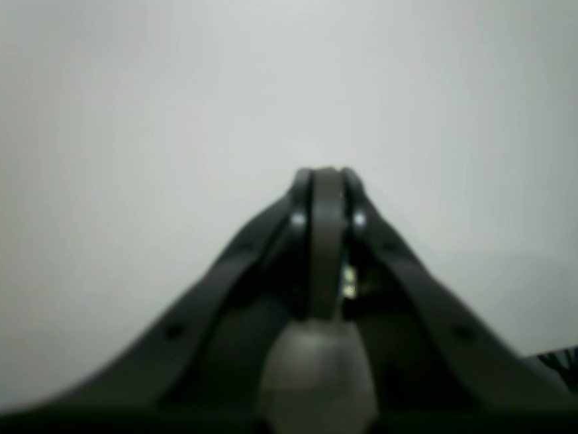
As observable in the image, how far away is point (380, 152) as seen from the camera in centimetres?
12.3

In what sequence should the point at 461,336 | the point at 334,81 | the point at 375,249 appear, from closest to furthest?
the point at 461,336
the point at 375,249
the point at 334,81

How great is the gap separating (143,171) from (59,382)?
8.9 cm

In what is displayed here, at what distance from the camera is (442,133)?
0.121 metres

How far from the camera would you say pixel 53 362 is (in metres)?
0.139

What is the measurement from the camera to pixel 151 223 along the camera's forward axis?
0.418ft

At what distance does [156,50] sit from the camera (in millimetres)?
112

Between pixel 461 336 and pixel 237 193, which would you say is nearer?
pixel 461 336

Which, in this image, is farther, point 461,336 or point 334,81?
point 334,81

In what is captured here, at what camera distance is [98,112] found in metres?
0.116

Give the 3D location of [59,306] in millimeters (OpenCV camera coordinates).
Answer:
(-80, 32, 133)

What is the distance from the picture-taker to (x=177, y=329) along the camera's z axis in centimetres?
6.6

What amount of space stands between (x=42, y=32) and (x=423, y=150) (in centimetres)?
12.1

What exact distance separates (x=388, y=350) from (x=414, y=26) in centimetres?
9.8

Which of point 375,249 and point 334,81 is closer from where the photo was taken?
point 375,249

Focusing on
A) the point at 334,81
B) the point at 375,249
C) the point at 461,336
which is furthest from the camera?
the point at 334,81

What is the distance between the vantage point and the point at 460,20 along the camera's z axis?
11.1 cm

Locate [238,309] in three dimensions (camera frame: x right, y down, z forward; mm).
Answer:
(-10, 19, 75)

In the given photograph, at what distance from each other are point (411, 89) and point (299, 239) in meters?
0.064

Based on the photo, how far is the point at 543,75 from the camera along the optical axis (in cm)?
11.4

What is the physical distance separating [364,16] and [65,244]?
0.402ft

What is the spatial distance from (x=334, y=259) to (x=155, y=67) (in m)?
0.079

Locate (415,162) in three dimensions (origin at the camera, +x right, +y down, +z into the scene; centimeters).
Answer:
(4.5, -1.9, 12.3)
